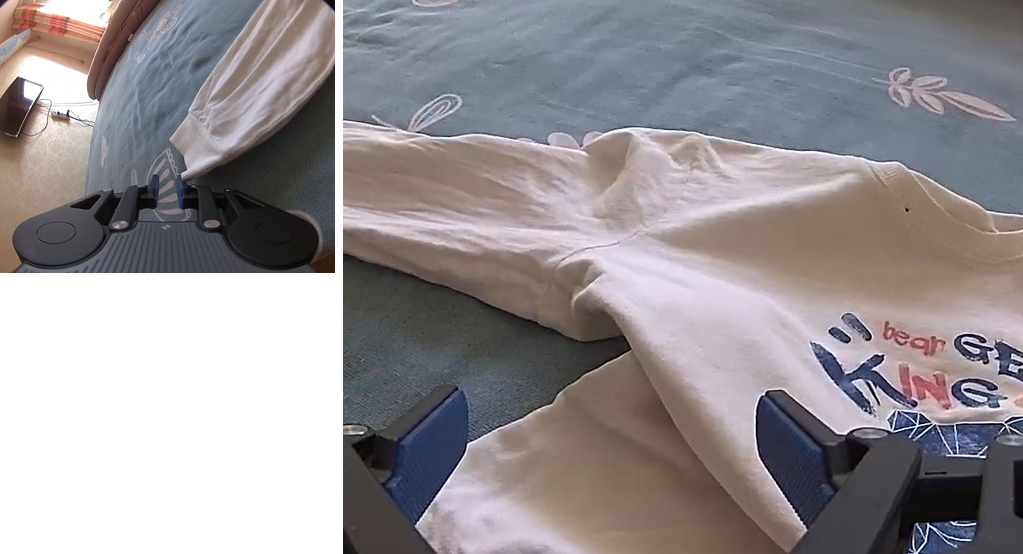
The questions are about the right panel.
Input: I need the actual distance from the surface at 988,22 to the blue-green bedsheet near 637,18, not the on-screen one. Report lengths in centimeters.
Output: 42.2 cm.
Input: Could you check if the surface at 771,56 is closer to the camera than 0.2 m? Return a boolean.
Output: False
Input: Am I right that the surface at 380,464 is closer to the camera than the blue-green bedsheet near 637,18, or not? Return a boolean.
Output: True
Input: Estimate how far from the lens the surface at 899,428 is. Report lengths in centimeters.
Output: 24.7 cm.
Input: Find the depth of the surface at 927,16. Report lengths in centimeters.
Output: 66.1 cm.
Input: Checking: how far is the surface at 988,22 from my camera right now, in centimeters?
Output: 67.1 cm.
